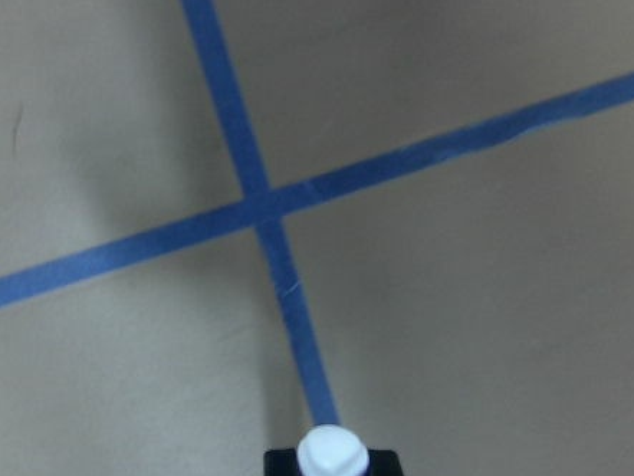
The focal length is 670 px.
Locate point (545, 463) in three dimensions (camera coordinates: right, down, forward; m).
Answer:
(0.095, 0.094, 0.280)

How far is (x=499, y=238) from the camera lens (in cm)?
25.6

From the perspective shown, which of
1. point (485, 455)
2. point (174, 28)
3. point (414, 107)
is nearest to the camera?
point (174, 28)

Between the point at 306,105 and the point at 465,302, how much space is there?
97 millimetres

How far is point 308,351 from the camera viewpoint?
0.824ft

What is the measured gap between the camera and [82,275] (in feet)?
0.76

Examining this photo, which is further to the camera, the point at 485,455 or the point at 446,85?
the point at 485,455

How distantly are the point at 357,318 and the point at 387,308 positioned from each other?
12 mm

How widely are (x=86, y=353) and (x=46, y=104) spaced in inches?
3.47

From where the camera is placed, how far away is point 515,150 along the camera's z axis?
250mm

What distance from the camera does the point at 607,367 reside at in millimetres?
276

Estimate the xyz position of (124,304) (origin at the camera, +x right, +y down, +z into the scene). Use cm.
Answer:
(-6.9, 2.4, 23.5)

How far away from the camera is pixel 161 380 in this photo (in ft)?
0.80

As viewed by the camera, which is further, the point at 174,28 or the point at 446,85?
the point at 446,85

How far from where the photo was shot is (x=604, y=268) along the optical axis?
0.27 metres

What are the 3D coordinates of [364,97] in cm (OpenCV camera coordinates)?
(1.6, -4.9, 23.6)

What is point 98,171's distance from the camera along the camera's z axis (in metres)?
0.22

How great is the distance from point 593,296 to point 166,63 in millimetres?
184

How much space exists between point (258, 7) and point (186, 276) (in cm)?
9.6

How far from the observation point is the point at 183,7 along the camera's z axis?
21.9 cm

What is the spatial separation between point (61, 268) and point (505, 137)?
166mm

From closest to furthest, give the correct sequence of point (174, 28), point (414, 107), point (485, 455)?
point (174, 28), point (414, 107), point (485, 455)

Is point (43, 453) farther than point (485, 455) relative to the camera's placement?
No
